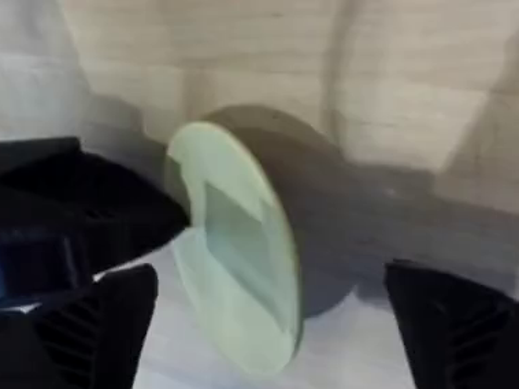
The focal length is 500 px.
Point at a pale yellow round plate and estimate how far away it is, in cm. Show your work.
Position in the image: (236, 252)
Opposite edges: (196, 123), (272, 373)
Apparent size = √((272 − 196)² + (373 − 123)²) = 261 px
Physical size ≈ 11.2 cm
Depth = focal length × physical size ÷ apparent size = 500 × 11.2 ÷ 261 = 21.5 cm
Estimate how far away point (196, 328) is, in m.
0.304
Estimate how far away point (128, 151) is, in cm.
26.3
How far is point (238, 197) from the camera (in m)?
0.206
